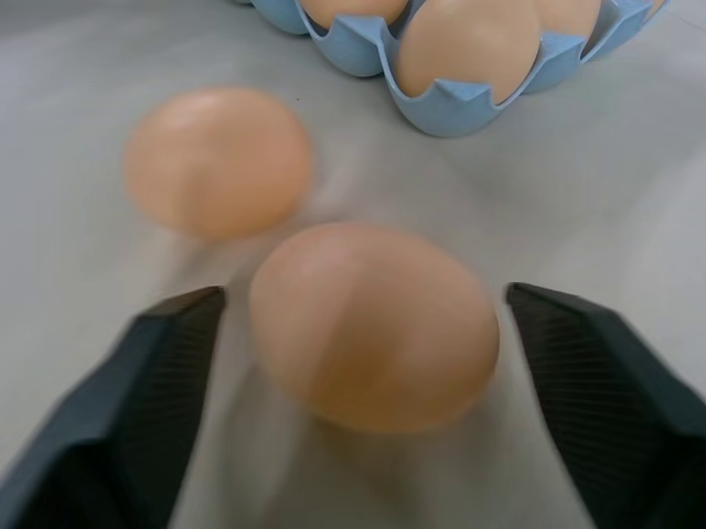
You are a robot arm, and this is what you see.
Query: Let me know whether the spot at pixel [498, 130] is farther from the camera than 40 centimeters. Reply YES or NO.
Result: NO.
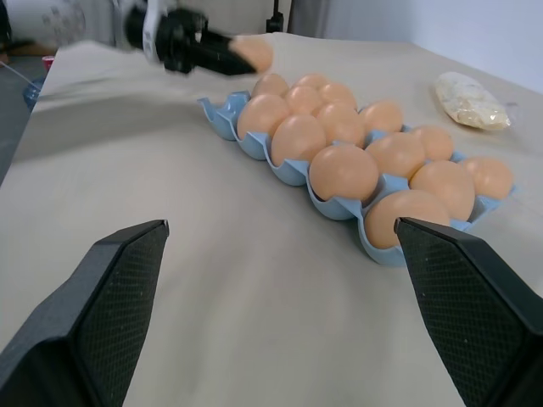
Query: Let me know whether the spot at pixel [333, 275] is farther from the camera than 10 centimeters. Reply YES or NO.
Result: YES.
